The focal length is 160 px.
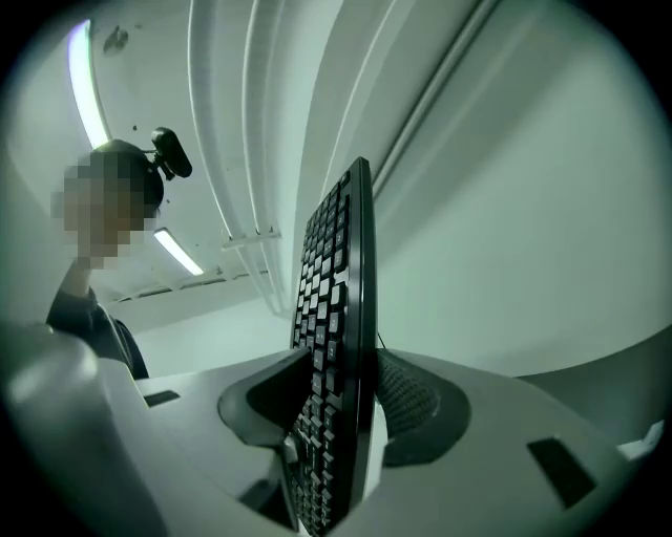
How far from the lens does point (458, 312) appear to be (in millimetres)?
483

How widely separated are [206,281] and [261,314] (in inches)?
47.29

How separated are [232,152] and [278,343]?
99.42 inches

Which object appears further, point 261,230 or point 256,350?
point 256,350

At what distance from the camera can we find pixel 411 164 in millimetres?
539

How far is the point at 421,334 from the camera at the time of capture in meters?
0.65

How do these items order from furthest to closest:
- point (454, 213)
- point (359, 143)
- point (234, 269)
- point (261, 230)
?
point (234, 269) → point (261, 230) → point (359, 143) → point (454, 213)

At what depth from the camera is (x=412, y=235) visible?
638 millimetres

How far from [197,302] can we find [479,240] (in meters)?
3.41

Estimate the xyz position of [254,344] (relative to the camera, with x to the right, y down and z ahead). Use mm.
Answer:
(-1230, 1167, 2151)

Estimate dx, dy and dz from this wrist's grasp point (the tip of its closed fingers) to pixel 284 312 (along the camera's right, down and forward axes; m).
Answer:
(-0.855, 0.684, 2.465)

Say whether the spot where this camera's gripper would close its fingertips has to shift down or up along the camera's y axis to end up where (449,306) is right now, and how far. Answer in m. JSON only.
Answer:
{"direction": "down", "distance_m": 0.091}

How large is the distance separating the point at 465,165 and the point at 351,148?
0.46 meters

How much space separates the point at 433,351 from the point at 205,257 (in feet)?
9.39

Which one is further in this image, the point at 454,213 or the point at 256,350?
the point at 256,350

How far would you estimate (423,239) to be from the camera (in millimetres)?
585

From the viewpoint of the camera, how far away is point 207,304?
2.25 m

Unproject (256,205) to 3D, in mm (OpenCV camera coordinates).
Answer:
(-486, -396, 891)

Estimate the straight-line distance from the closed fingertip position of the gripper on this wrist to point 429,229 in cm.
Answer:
61.2

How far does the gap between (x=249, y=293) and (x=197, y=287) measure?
1.00m

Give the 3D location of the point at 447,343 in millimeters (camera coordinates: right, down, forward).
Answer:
(454, 302, 526)

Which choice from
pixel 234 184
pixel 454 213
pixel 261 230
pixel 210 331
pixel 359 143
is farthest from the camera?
pixel 210 331

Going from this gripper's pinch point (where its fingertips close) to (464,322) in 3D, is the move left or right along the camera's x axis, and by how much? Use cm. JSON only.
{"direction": "right", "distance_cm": 47.1}

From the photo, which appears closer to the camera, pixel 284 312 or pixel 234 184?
pixel 234 184

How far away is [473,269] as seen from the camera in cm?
41.8

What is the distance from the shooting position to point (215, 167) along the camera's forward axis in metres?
0.57

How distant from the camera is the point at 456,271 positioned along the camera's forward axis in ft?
1.56
